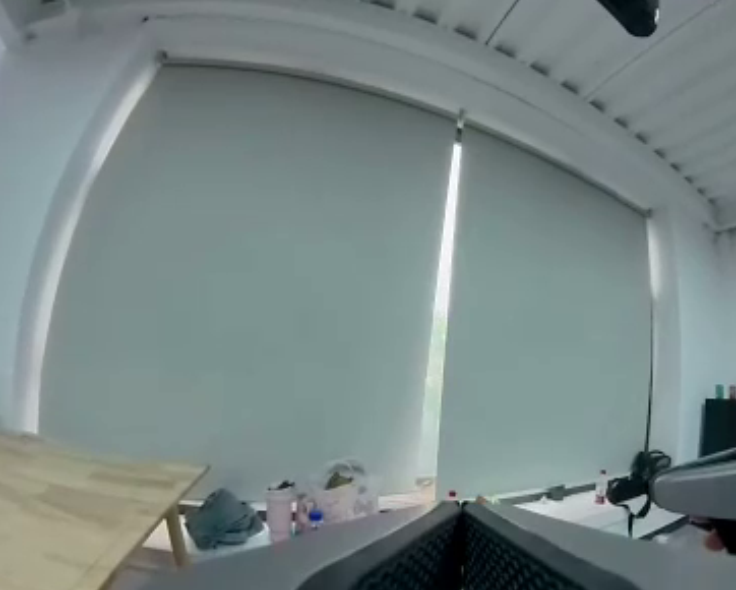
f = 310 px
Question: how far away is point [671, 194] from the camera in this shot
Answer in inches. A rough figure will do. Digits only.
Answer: 63

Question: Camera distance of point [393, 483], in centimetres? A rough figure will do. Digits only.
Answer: 124

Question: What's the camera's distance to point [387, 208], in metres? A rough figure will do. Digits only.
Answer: 1.50

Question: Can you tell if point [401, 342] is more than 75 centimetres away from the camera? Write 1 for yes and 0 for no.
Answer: 1

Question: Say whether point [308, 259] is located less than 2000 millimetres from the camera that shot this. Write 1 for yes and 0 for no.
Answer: 1

